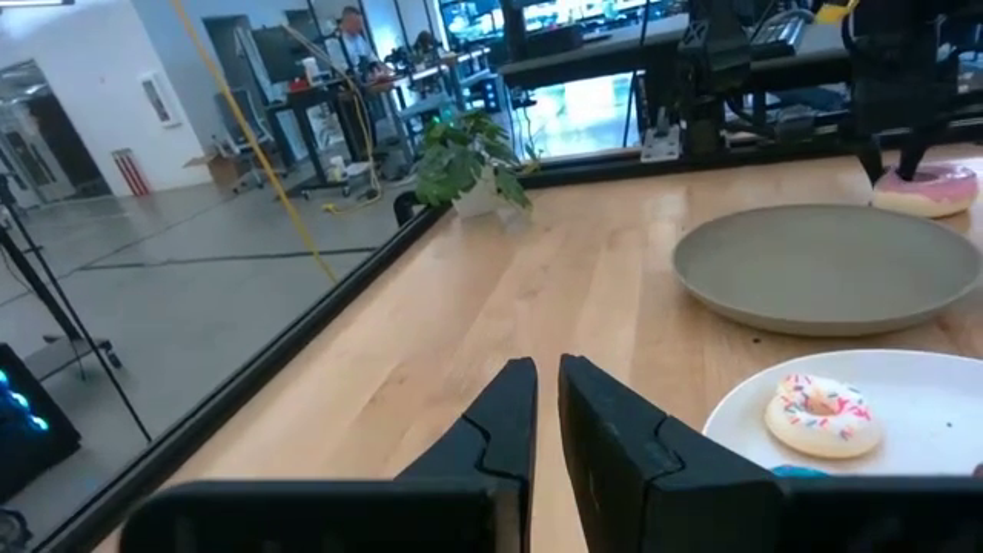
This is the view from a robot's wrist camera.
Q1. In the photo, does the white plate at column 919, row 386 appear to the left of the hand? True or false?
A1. false

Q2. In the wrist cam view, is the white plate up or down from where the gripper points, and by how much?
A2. down: 0.094 m

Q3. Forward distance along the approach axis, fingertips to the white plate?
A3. about 0.144 m

